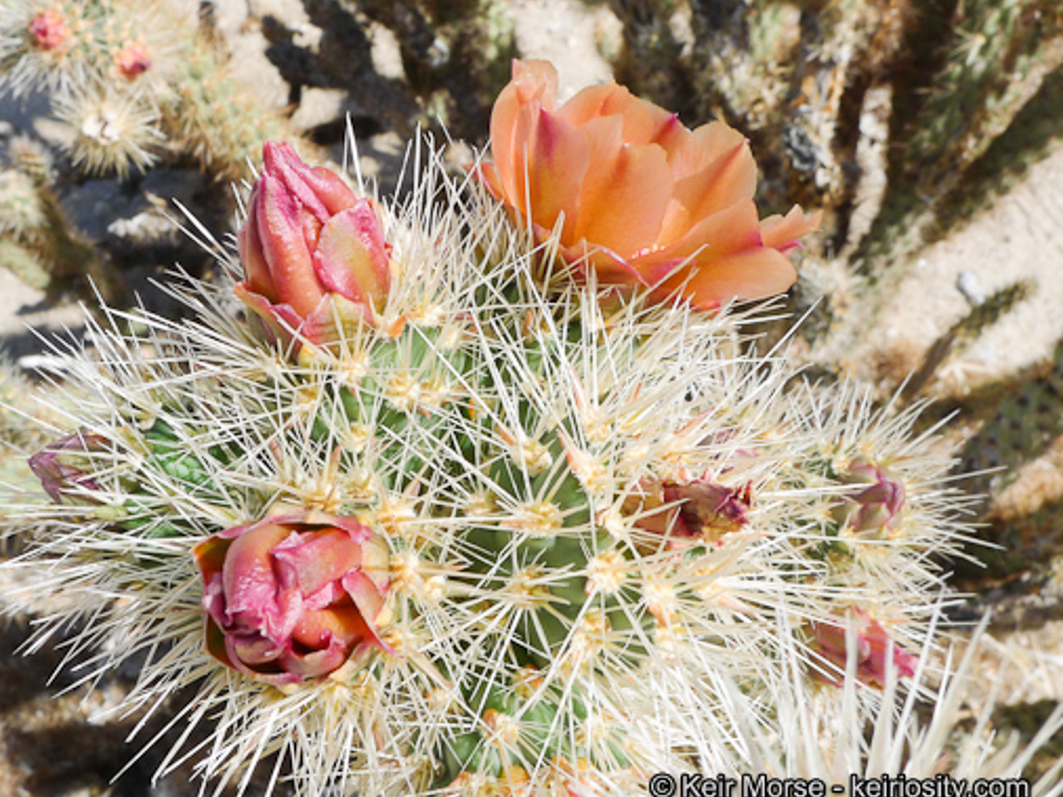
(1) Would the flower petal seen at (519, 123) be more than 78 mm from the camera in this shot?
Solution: yes
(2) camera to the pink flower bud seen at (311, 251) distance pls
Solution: 137 mm
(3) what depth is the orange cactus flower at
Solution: 136 mm
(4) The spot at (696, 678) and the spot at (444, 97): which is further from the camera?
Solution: the spot at (444, 97)
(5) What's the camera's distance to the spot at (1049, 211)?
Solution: 370 mm
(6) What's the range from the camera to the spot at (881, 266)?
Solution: 302 mm
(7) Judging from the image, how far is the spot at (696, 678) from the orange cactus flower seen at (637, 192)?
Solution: 60 mm
